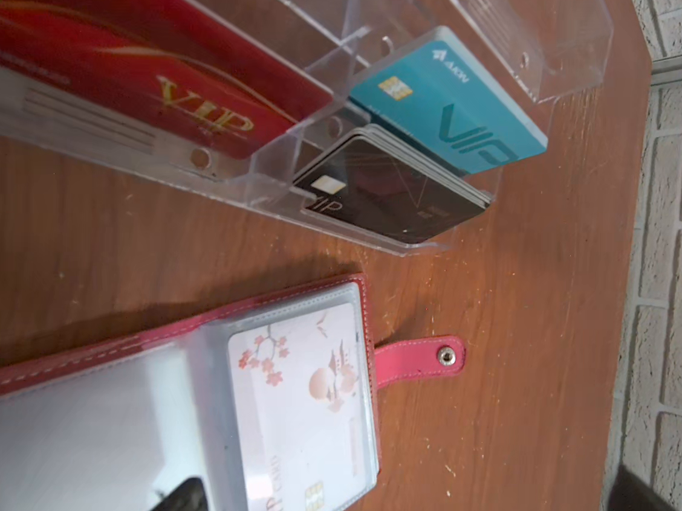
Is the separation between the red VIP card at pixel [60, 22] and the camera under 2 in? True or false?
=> False
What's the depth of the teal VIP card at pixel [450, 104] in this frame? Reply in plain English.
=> 5.7 in, roughly.
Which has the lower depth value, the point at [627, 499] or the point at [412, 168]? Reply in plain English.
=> The point at [627, 499] is nearer.
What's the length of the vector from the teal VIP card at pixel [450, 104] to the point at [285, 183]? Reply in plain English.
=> My estimate is 2.6 in.
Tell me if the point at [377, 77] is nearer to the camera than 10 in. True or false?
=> True
